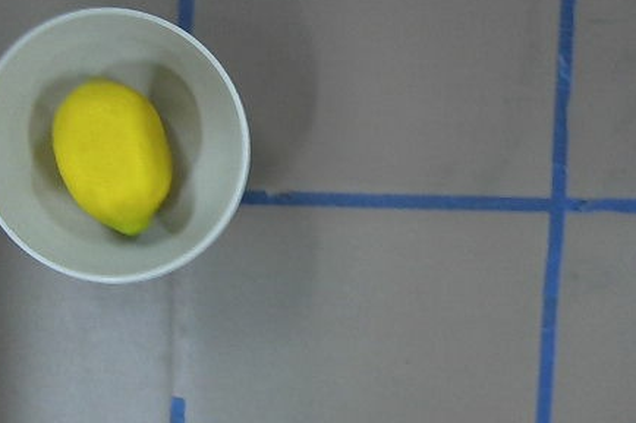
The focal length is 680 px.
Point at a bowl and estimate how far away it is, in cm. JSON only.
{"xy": [132, 47], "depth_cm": 40.5}
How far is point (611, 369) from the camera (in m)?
0.456
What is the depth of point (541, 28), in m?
0.432
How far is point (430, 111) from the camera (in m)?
0.437
